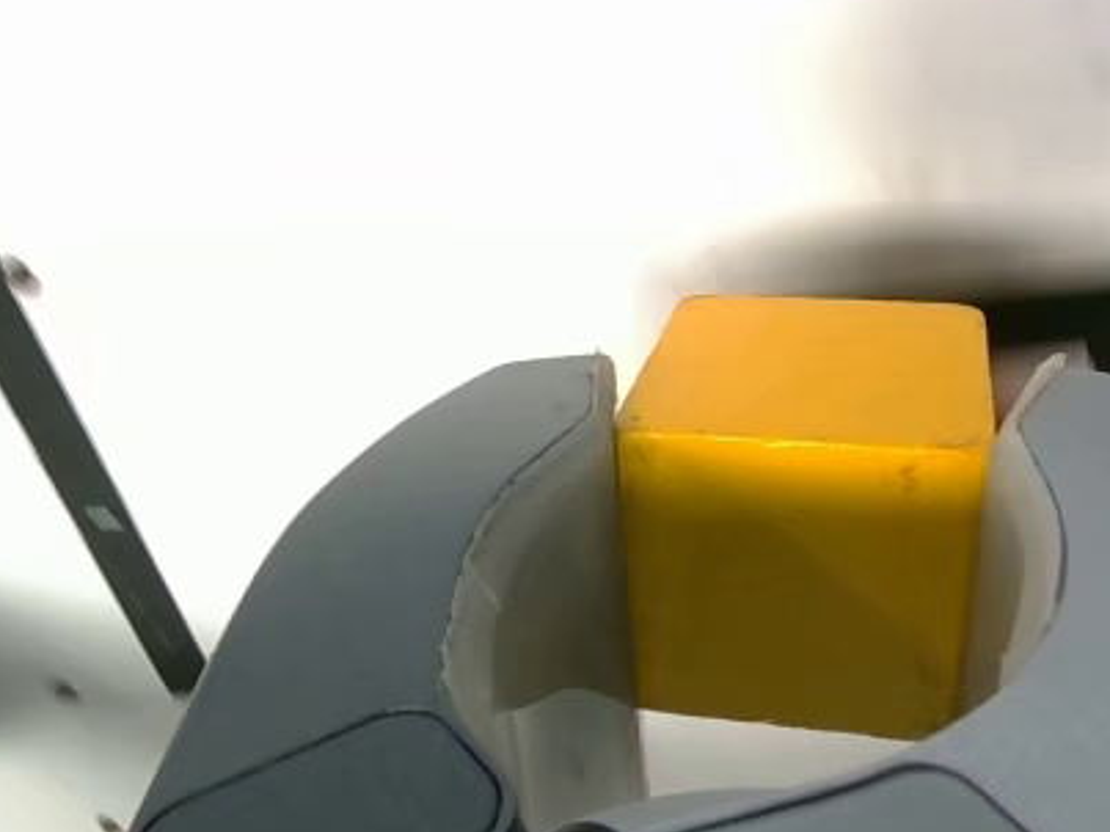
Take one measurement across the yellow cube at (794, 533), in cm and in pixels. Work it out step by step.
Actual size ≈ 5.1 cm
Opposite edges: (774, 721), (819, 302)
Size in the image = sqrt((819 - 774)^2 + (721 - 302)^2) = 421 px
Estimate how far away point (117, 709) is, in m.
0.35
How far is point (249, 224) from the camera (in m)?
0.24
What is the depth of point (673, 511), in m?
0.11
